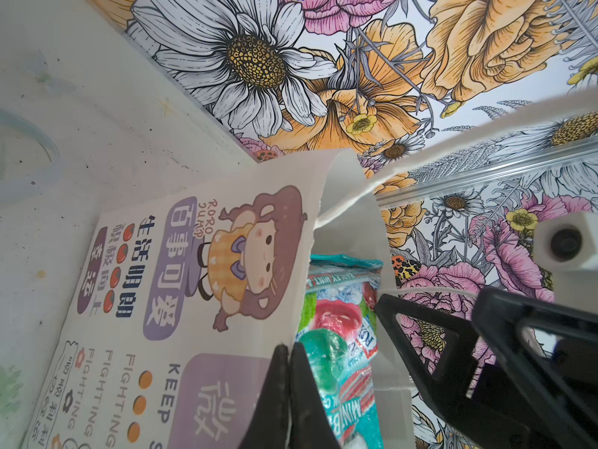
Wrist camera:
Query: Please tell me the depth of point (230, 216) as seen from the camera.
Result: ~15.2 cm
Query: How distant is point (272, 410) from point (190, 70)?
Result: ~49.2 cm
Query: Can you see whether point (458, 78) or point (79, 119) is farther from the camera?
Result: point (458, 78)
